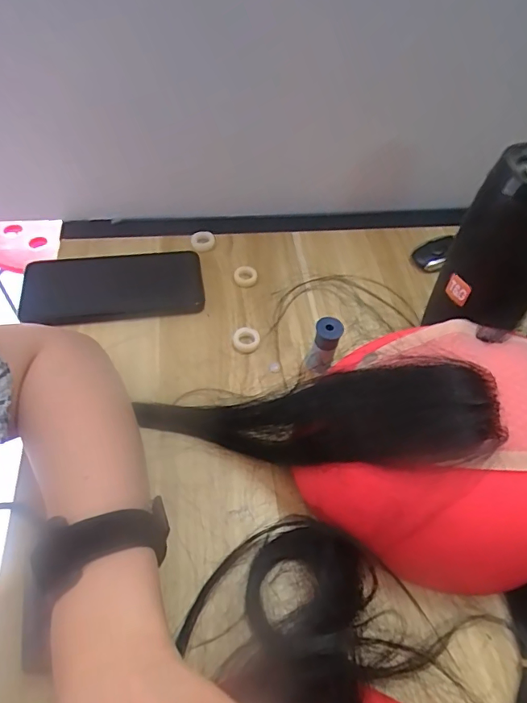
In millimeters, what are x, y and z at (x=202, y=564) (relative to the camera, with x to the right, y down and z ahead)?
(-40, 139, 300)

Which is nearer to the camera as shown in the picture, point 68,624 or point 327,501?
point 68,624

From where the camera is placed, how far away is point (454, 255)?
0.33 meters

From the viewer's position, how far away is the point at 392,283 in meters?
0.47

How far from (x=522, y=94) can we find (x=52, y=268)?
49.4 centimetres

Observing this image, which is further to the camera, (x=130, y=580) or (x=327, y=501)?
(x=327, y=501)

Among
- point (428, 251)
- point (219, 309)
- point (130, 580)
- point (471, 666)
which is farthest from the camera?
point (428, 251)

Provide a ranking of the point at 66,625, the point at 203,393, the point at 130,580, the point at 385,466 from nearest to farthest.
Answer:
the point at 66,625
the point at 130,580
the point at 385,466
the point at 203,393

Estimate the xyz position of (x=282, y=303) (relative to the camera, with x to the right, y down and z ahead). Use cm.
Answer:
(1.8, -4.6, 43.8)

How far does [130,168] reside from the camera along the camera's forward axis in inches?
15.25

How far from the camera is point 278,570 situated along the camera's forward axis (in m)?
0.30

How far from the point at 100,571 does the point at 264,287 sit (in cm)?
29.4

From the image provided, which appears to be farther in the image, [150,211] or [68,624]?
[150,211]

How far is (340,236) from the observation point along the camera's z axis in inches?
19.86

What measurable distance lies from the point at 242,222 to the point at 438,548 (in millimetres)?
372

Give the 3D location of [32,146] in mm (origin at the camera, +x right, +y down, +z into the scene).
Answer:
(-181, -161, 361)

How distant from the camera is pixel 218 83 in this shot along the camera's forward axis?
0.862 feet

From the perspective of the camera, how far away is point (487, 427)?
23.1cm

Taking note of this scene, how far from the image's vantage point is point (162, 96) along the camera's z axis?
26.1cm

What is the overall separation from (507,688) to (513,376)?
0.19m

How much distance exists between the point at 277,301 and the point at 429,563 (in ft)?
0.83

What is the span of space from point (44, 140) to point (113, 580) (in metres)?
0.31

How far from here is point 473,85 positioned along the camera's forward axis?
0.43 m
